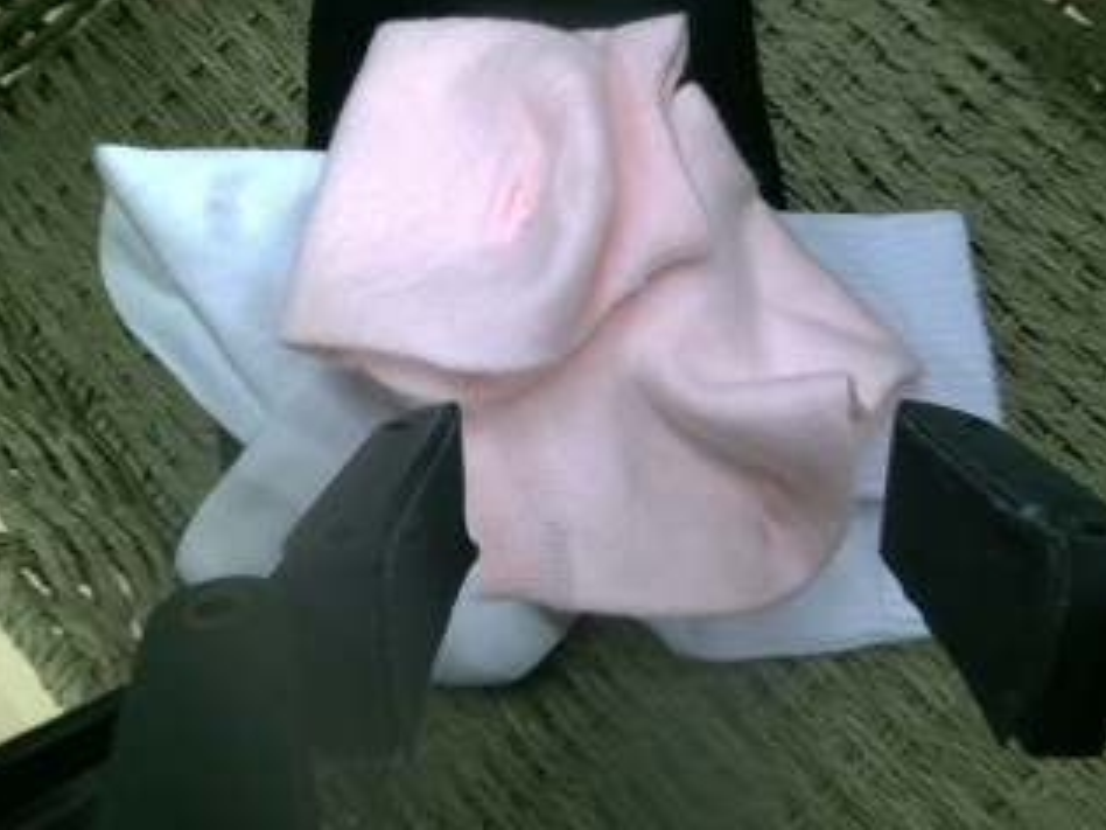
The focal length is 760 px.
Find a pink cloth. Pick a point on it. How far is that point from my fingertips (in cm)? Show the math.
Where the fingertips would meet: at (667, 453), depth ~ 11.2 cm
Pink cloth: at (554, 271), depth ~ 13.2 cm
Forward = object depth - fingertip depth = 13.2 - 11.2 = 2.0 cm
Right of the fingertips ~ -1.8 cm
Down from the fingertips ~ -3.0 cm
Total distance = sqrt(forward**2 + right**2 + down**2) = sqrt(2.0**2 + (-1.8)**2 + (-3.0)**2) = 4.0 cm
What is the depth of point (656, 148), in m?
0.138
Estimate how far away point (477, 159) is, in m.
0.149
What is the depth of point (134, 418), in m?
0.202
